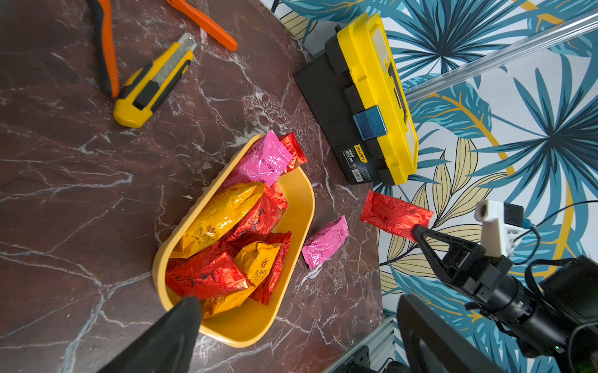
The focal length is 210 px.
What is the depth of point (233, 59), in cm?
36.7
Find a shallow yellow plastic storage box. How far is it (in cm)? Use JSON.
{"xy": [239, 327], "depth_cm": 26.0}
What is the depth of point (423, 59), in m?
0.651
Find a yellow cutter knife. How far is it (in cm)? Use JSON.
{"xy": [146, 89], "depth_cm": 24.0}
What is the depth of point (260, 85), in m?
0.407
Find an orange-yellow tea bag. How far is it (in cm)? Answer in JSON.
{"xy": [231, 202], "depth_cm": 23.1}
